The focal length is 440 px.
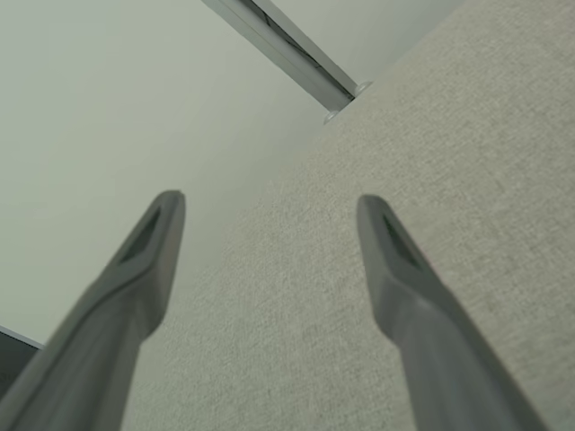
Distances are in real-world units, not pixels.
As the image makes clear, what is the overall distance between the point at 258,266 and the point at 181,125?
46.5 cm

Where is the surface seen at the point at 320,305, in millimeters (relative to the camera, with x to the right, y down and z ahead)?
(19, 53, 266)

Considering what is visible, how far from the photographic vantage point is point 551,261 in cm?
17.7

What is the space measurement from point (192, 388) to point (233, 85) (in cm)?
50.1

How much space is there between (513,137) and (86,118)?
698mm

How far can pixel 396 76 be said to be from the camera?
1.234ft

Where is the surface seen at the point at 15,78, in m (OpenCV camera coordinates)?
(-0.444, -0.223, 0.686)

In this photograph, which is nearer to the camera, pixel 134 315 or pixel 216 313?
pixel 134 315

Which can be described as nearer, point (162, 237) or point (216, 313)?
point (162, 237)

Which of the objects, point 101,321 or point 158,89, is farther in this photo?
point 158,89

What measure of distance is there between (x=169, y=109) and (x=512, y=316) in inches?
25.72

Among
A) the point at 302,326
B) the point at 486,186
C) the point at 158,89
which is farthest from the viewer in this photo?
the point at 158,89

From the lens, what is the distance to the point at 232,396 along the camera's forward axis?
0.929 feet

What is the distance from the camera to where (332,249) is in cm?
28.7

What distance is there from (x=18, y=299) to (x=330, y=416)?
1.06 m

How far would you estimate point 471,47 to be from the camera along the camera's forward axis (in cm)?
30.4

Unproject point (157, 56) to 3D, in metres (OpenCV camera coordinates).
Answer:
(-0.202, -0.249, 0.663)

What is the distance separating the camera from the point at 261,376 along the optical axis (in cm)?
27.2

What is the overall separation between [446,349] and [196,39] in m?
0.67

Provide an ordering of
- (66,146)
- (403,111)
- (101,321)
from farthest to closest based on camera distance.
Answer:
(66,146), (403,111), (101,321)

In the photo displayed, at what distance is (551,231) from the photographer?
0.18 metres

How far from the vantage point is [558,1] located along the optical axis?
25.9cm

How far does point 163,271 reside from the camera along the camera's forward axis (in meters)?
0.09
